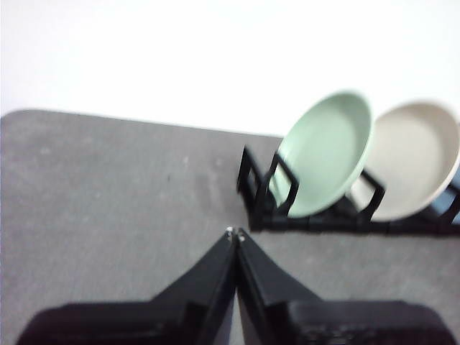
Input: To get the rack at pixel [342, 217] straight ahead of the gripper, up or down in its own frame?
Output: down
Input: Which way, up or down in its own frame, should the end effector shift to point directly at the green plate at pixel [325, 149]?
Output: down
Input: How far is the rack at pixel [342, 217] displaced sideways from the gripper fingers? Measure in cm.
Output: 15.9 to the right
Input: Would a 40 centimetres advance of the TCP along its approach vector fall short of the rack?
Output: No
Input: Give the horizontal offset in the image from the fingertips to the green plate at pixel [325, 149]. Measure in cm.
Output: 13.8 to the right
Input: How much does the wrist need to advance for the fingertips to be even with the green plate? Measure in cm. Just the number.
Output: 36.7
